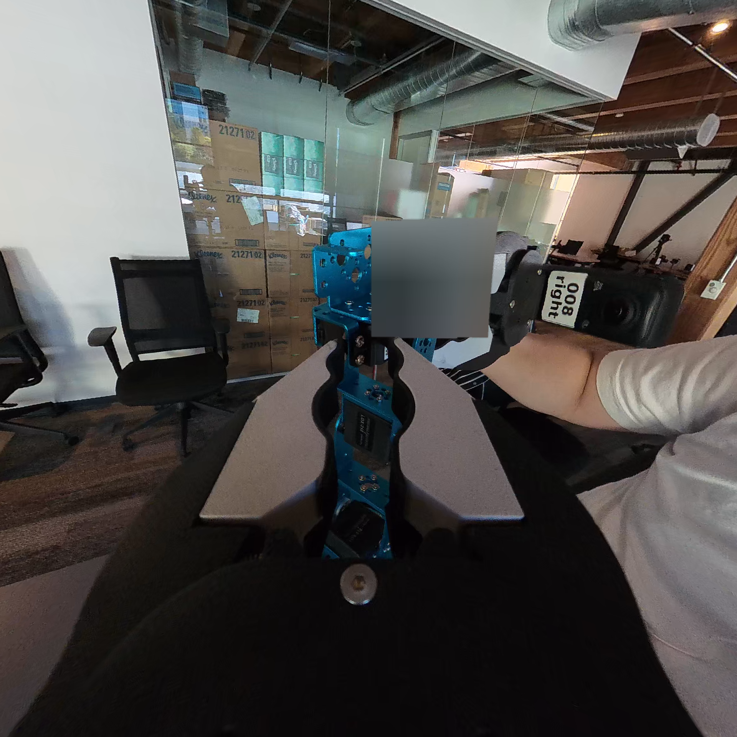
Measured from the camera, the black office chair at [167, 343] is 1.90 metres away.
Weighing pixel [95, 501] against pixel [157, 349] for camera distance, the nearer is pixel [95, 501].
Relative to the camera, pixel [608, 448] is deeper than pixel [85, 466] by 0.58 metres.
